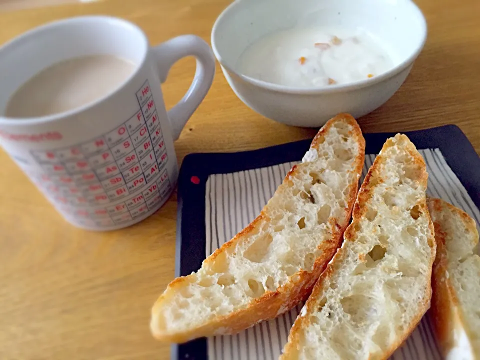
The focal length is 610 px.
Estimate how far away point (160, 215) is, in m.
0.37
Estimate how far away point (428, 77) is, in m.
0.44
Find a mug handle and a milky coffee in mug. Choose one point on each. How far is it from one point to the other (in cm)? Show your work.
Mug handle: pixel (199, 80), depth: about 36.6 cm
Milky coffee in mug: pixel (68, 85), depth: about 33.6 cm
Offset across the image: about 7.0 cm
Depth offset = 36.6 - 33.6 = 3.0 cm
Total distance = sqrt(offset across the image^2 + depth offset^2) = sqrt(7.0^2 + 3.0^2) = 7.6 cm
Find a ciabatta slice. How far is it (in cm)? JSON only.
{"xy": [272, 246], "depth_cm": 33.1}
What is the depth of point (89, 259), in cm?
35.5
